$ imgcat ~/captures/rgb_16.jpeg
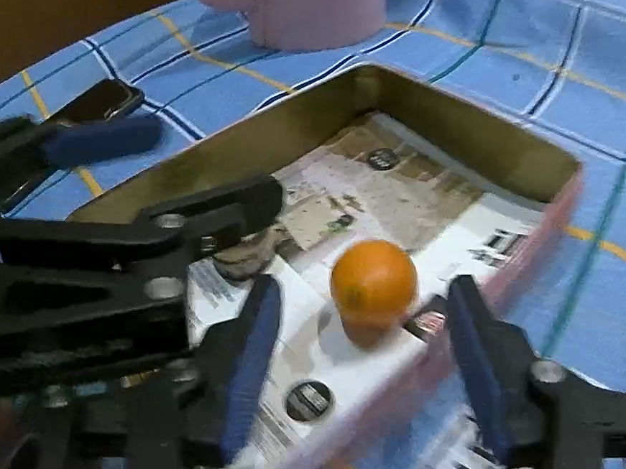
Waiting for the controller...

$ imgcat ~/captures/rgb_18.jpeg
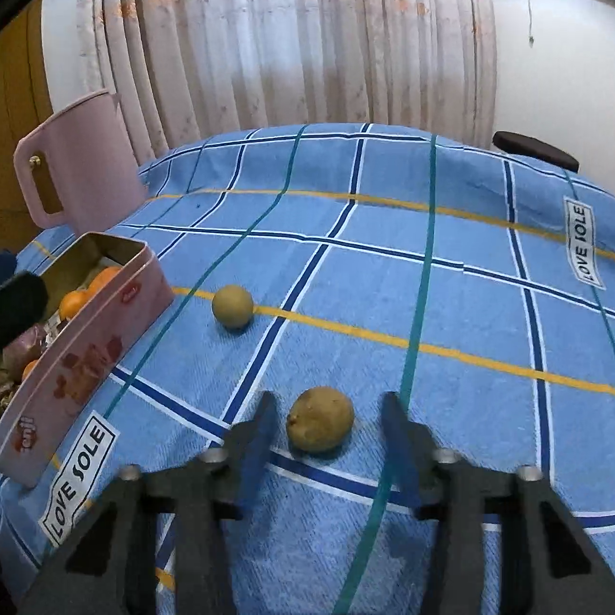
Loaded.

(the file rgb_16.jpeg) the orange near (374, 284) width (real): 3.1 centimetres
